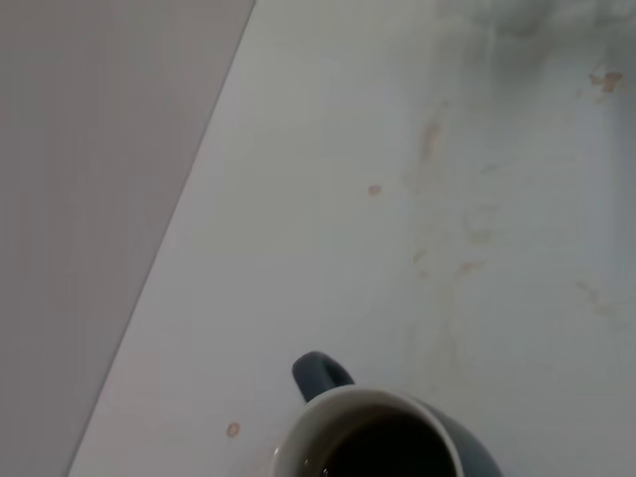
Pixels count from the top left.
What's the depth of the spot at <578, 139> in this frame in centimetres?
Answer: 36.7cm.
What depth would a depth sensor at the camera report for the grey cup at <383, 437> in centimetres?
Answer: 29.7cm.
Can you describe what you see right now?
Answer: I see a dark-handled mug with dark contents at the bottom of the view, standing on a white surface with brownish stains.
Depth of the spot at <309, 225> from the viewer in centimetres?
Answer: 42.2cm.
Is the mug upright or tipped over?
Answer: Upright
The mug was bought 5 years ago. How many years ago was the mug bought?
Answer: The mug was bought 5 years ago.
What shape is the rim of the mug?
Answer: The rim of the mug is round.
